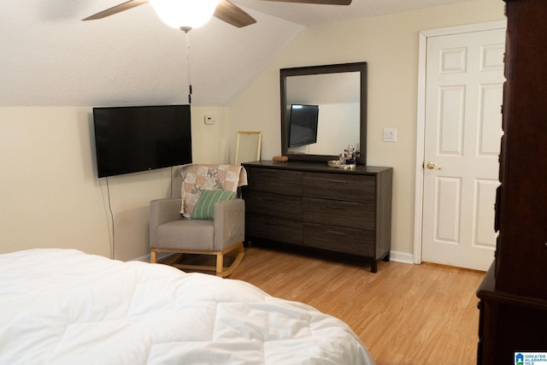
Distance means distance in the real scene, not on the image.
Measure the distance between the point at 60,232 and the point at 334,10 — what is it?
287cm

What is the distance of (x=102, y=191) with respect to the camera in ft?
13.0

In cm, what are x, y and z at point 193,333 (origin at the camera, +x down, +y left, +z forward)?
(45, 24, 141)

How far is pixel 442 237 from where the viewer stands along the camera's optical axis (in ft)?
13.6

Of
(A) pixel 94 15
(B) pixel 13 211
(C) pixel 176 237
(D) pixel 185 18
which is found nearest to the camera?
(D) pixel 185 18

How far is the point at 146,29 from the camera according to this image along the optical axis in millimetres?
3449

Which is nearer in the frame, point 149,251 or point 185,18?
point 185,18

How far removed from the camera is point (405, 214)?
14.0ft

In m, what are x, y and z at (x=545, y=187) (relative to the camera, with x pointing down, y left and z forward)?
(0.01, -0.69, 1.20)

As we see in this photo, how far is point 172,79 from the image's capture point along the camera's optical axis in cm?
424

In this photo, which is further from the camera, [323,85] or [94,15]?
[323,85]

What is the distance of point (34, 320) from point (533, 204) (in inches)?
57.7

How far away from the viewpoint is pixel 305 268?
4.18m

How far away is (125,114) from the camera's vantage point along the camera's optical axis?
3.88 metres

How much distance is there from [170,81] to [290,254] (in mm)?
1974

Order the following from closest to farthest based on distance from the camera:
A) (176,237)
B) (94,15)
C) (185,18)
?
(185,18), (94,15), (176,237)

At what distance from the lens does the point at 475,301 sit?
3387 mm

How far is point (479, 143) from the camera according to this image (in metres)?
3.87

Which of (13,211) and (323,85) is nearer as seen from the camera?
(13,211)

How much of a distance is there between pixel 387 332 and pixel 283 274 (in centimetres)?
128

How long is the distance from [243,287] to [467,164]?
2819 mm

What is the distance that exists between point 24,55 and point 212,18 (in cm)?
139

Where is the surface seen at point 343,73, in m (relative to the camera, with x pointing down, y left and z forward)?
(-1.02, -0.65, 4.40)
